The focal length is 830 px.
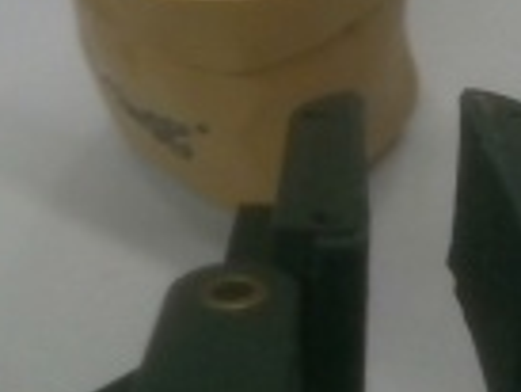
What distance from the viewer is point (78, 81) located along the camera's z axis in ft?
0.836

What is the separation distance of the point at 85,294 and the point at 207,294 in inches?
5.61

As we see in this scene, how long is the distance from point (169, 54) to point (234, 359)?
11.4 centimetres

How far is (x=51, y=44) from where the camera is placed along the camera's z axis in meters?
0.267

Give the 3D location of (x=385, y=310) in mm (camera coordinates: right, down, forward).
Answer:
(29, 26, 192)

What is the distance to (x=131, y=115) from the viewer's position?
20.3cm

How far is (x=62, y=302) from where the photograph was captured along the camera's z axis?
20.8 centimetres

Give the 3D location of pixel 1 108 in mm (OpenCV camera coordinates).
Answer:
(-77, -27, 253)

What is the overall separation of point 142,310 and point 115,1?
2.94 inches

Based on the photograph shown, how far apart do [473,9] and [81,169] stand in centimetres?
12.5

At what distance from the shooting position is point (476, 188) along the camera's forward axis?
0.297 feet

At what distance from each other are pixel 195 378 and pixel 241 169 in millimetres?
131

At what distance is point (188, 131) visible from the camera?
7.39 inches

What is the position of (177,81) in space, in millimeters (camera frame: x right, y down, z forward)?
(-17, -24, 176)

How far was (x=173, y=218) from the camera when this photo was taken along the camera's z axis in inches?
8.57

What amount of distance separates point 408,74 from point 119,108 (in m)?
0.073

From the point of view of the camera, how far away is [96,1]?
0.177 m

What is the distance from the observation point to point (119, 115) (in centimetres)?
21.3
